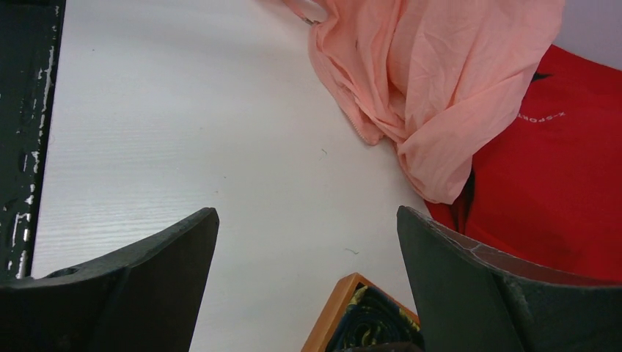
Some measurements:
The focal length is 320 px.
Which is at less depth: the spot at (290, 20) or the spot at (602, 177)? The spot at (602, 177).
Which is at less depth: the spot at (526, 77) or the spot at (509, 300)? The spot at (509, 300).
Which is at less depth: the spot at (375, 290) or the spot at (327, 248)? The spot at (375, 290).
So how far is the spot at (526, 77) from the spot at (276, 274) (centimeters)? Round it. 32 cm.
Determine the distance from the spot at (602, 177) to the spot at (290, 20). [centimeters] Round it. 47 cm.
